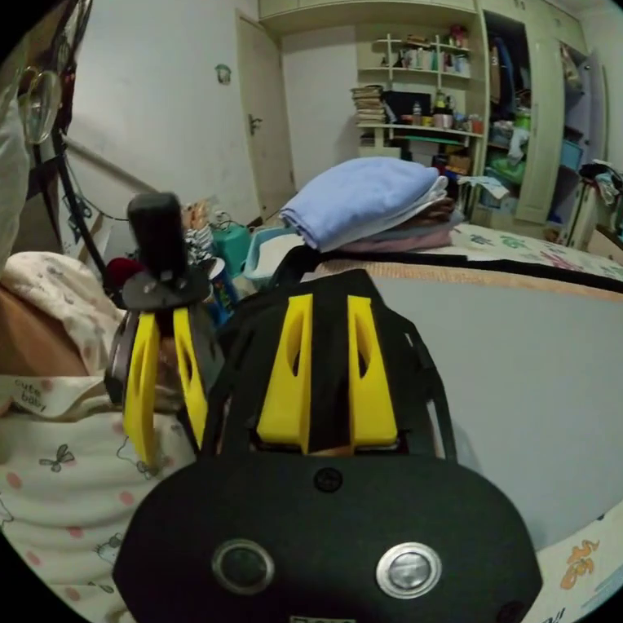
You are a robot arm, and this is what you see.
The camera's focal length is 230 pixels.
pixel (x=470, y=302) or pixel (x=433, y=143) in front ... pixel (x=470, y=302)
camera range to pixel (x=311, y=121) (m) ... 3.93
pixel (x=175, y=174) camera range (m) ... 2.13
